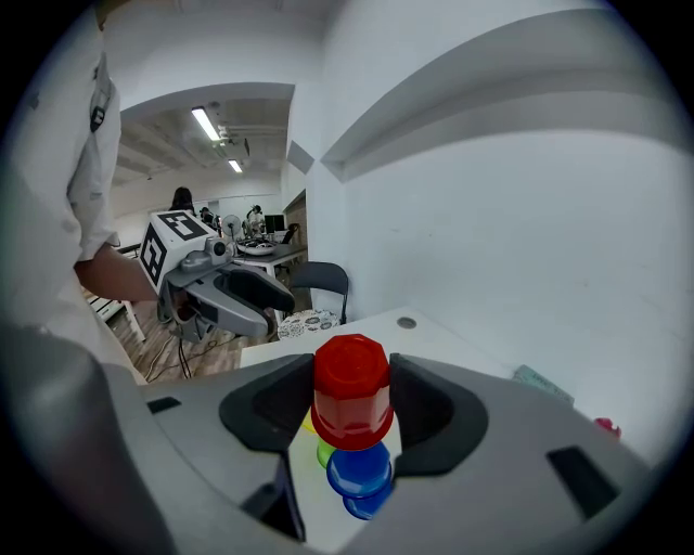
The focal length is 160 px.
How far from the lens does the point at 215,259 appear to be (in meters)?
0.17

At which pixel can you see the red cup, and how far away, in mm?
(352, 391), 79 mm

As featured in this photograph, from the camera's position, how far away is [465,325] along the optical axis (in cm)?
42.2

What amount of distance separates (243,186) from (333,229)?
5.53 m

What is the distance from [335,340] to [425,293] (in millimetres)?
532

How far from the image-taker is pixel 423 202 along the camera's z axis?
501 mm

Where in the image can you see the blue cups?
(361,473)

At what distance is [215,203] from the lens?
4.30 metres

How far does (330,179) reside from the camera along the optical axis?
1.01 metres

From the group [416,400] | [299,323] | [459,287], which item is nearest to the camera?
[416,400]

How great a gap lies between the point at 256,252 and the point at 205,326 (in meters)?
1.50

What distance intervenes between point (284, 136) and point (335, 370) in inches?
162.14

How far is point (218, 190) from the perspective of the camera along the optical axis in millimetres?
4156

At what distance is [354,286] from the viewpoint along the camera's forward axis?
1.10 metres

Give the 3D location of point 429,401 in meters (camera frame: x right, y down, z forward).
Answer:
(0.032, 0.051, 0.054)

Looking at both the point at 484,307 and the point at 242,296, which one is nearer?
the point at 242,296

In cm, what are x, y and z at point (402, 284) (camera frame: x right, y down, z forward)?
(21.1, 3.4, 66.5)

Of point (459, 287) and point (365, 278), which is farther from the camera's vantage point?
point (365, 278)

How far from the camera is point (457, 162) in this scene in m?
0.36
